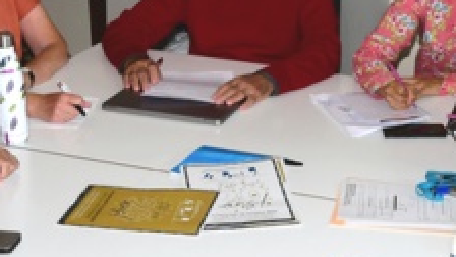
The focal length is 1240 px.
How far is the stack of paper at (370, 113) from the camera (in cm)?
289.5
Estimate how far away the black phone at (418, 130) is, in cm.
277.1
